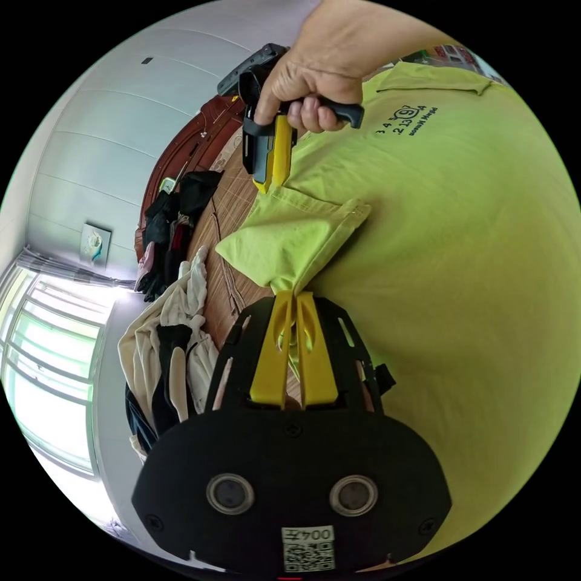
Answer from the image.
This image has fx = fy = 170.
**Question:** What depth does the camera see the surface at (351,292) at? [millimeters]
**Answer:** 131 mm.

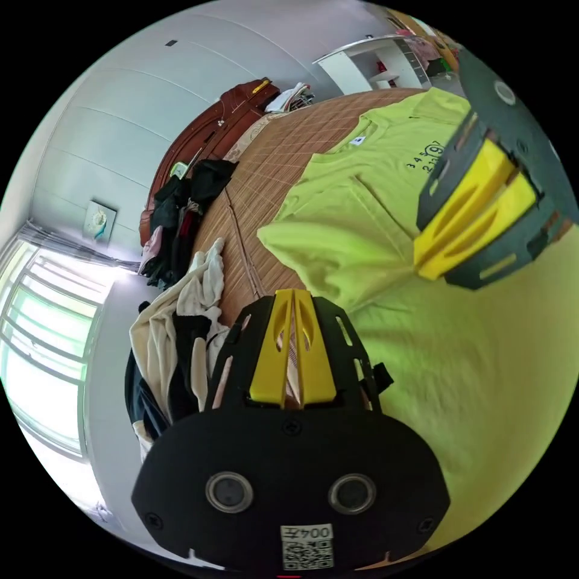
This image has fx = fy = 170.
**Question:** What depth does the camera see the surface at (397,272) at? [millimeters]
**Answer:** 154 mm.

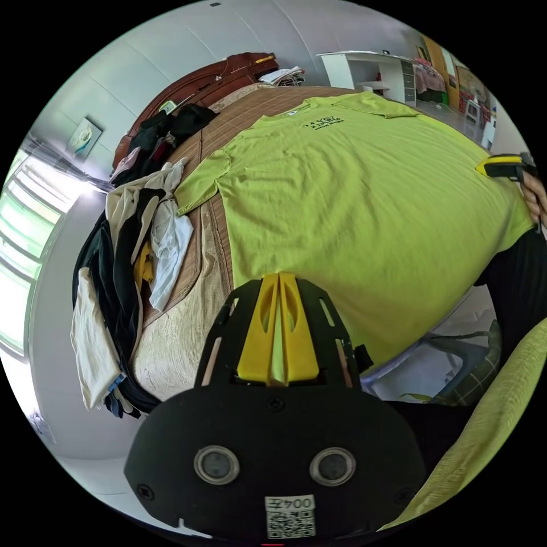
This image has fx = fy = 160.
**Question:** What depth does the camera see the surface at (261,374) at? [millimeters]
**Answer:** 60 mm.

